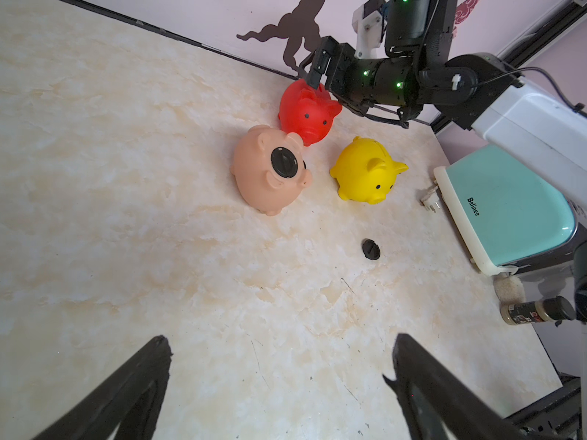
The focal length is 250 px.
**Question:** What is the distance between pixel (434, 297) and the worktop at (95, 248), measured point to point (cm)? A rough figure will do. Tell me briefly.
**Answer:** ~56 centimetres

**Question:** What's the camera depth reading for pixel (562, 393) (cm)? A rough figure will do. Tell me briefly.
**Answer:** Roughly 55 centimetres.

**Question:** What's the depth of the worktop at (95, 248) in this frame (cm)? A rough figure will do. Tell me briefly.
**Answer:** Roughly 28 centimetres.

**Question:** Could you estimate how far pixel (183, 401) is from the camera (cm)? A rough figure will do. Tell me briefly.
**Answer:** I'd estimate 26 centimetres.

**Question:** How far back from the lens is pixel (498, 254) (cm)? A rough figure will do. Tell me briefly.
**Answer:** Pixel (498, 254) sits about 58 centimetres away.

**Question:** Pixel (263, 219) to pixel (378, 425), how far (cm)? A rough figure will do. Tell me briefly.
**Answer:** They're about 31 centimetres apart.

